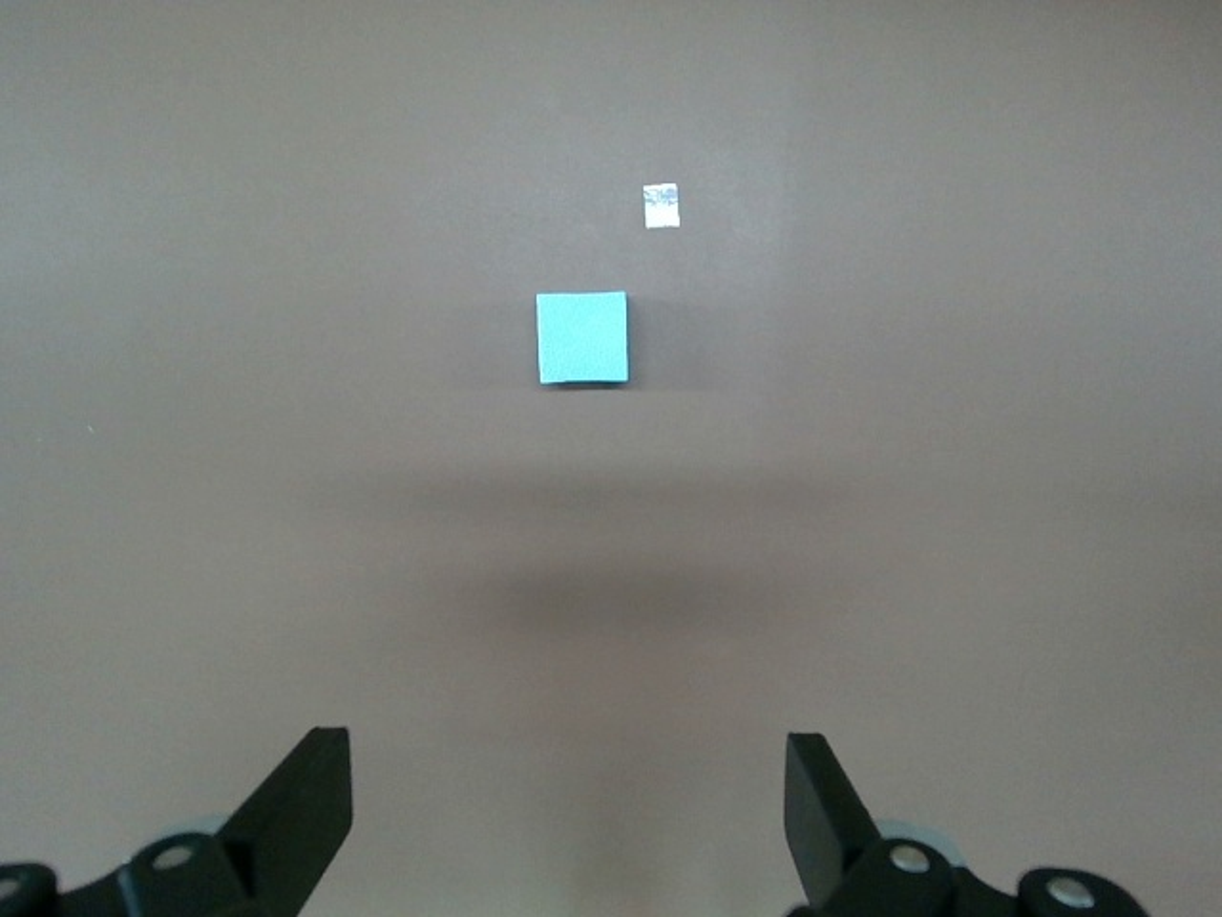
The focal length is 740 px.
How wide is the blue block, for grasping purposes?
6.1 cm
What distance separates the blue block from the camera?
51.0 cm
